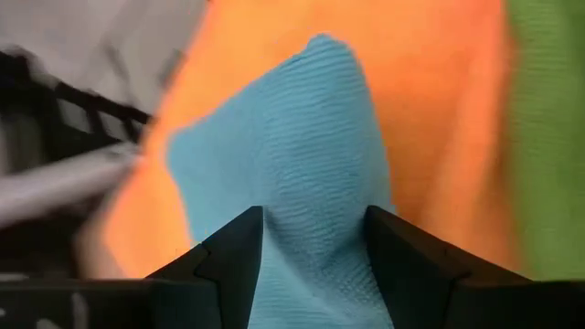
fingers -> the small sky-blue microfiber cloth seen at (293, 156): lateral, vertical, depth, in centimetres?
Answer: 0.9 centimetres left, 2.2 centimetres up, 0.3 centimetres forward
